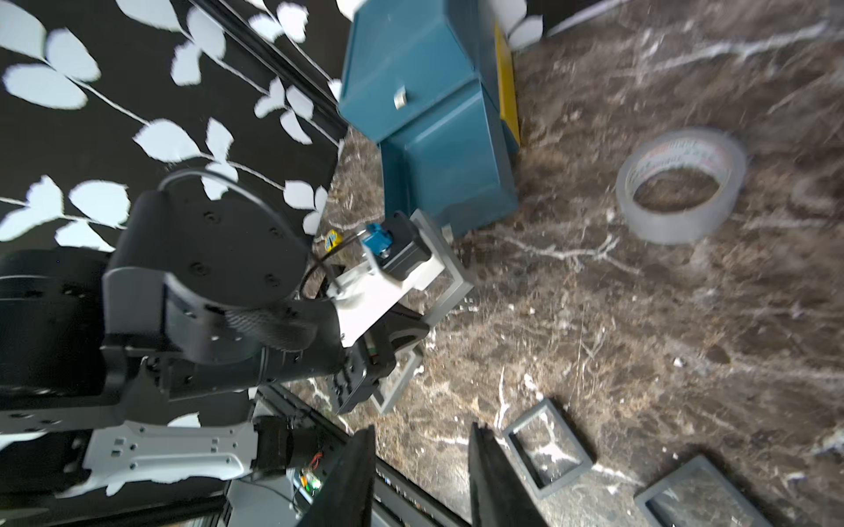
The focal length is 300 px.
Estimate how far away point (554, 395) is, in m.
0.345
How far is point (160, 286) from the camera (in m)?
0.123
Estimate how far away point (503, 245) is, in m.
0.445
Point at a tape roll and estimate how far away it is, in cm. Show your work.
Pixel: (699, 149)
Endpoints: (661, 136), (707, 234)
Apparent size = √((707 − 661)² + (234 − 136)²) = 108 px
Actual size ≈ 10.5 cm
Distance from the camera = focal length × actual size / apparent size = 300 × 10.5 / 108 = 29.2 cm
